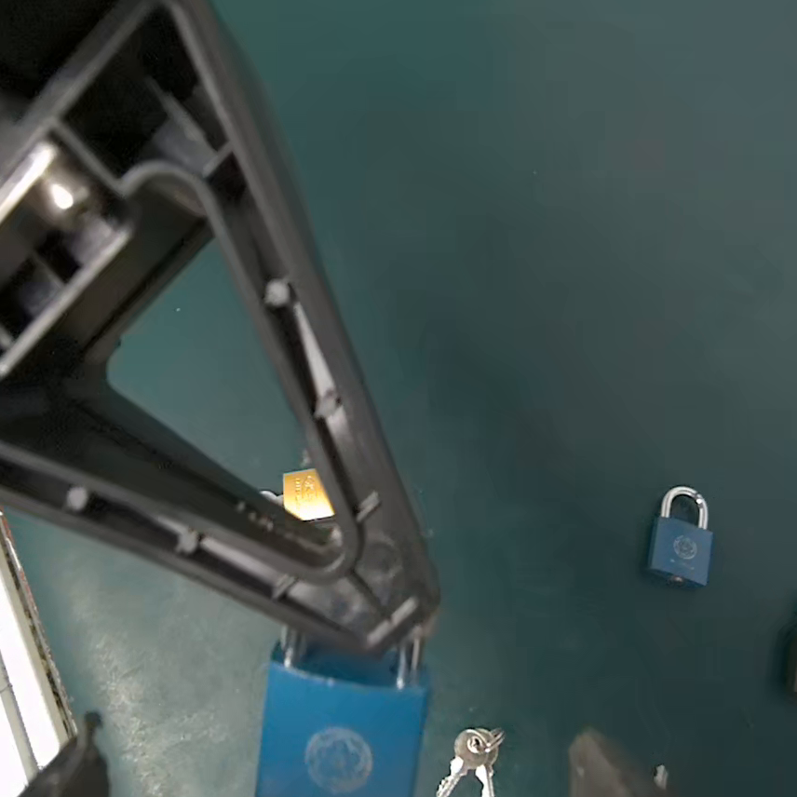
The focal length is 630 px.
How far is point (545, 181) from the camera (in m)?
0.384
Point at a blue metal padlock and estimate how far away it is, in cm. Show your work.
Pixel: (341, 704)
Endpoints: (263, 726), (421, 743)
Apparent size = sqrt((421 - 263)^2 + (743 - 726)^2) = 159 px
Physical size: about 2.3 cm
Depth = focal length * physical size / apparent size = 630 * 2.3 / 159 = 9.1 cm
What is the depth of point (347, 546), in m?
0.085
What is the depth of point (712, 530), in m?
0.300
